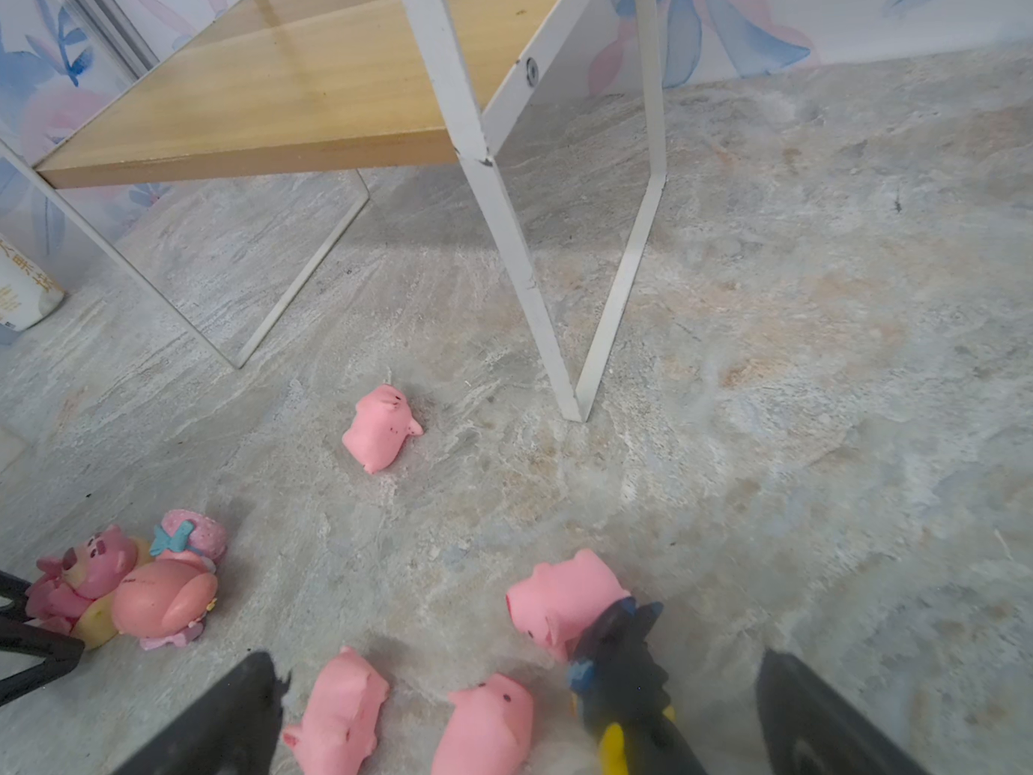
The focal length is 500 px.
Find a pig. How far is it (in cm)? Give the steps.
Pixel: (336, 722)
Edges: (307, 705), (375, 747)
Span in the image = sqrt((375 - 307)**2 + (747 - 705)**2) = 80 px
True span ~ 3.3 cm
Depth = focal length * true span / span in the image = 500 * 3.3 / 80 = 20.6 cm
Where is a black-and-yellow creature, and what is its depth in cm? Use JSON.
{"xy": [624, 699], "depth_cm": 16.5}
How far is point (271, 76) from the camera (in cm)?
23.9
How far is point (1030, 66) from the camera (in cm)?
32.7
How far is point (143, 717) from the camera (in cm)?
25.3
